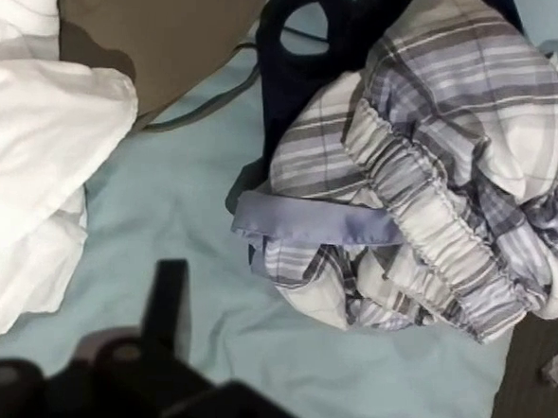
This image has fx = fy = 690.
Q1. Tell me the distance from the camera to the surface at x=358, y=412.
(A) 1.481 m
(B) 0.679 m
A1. (B)

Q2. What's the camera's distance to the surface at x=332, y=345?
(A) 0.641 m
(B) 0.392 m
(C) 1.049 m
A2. (A)

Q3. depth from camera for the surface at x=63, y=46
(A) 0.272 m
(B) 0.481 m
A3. (B)

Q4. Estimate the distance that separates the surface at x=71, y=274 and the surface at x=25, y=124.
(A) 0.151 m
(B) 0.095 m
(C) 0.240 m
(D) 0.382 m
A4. (A)

